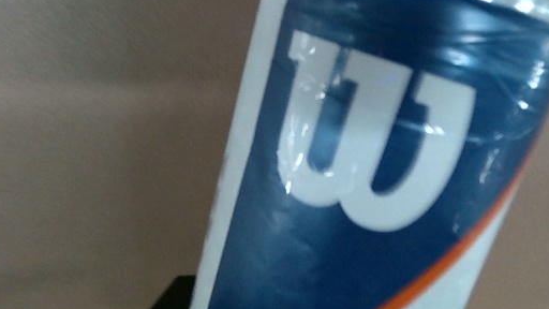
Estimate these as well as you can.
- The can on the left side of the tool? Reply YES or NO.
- NO
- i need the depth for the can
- ~3.6 inches
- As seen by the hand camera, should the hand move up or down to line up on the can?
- up
